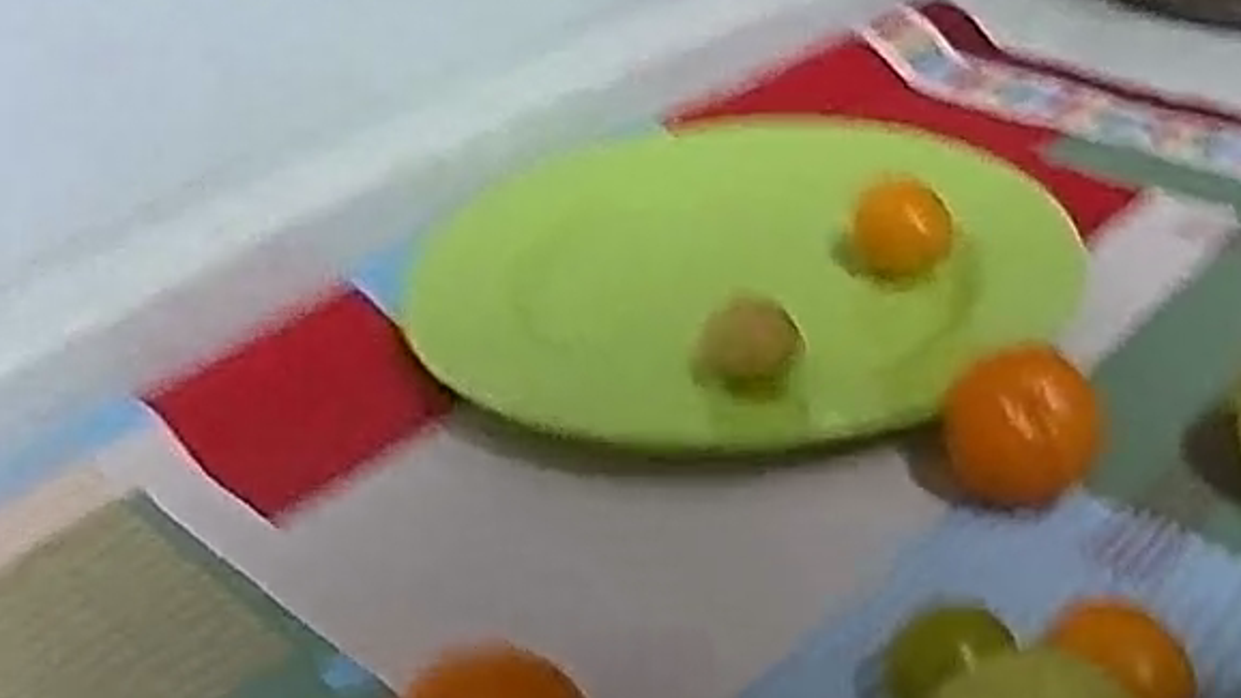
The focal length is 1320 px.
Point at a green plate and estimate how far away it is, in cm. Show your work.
Position in the image: (563, 299)
Opposite edges: (409, 286), (1083, 286)
Apparent size = 1083 - 409 = 674 px
Actual size: about 21.4 cm
Distance from the camera = focal length * actual size / apparent size = 1320 * 21.4 / 674 = 41.9 cm
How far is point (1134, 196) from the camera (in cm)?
45.2
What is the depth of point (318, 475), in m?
0.38
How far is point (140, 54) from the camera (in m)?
0.39
